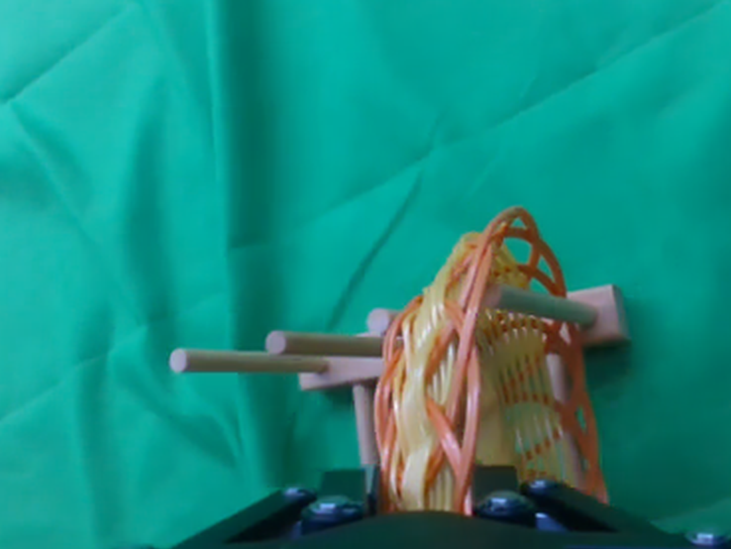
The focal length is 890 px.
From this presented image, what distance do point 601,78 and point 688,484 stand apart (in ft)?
0.56

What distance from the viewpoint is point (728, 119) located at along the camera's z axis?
35.2cm

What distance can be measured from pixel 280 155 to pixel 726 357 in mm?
237

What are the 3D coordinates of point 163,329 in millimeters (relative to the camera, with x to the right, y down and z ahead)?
(-107, 29, 488)

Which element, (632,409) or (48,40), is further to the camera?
(48,40)

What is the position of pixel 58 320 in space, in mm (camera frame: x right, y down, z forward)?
(-174, 25, 527)

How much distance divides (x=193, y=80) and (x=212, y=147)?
0.04m

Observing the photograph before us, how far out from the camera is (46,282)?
0.53 metres

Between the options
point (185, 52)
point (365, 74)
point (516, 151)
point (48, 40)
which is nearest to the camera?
point (516, 151)

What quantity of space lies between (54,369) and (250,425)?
0.457 ft

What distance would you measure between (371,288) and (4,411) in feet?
0.81

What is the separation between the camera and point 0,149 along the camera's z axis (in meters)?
0.56

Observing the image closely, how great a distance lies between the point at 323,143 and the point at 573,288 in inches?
5.84

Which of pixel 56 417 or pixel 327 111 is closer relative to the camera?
pixel 327 111

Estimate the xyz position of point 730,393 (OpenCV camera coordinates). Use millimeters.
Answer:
(143, 47, 344)

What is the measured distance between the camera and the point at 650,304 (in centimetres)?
36.2

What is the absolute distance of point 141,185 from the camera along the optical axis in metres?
0.51

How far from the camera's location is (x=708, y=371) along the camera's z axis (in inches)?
13.72

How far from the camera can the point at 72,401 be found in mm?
516

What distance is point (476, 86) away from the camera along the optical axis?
0.41 m

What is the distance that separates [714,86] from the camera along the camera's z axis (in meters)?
0.35

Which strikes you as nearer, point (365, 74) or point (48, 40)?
point (365, 74)

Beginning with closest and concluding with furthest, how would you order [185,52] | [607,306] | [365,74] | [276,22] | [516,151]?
[607,306]
[516,151]
[365,74]
[276,22]
[185,52]
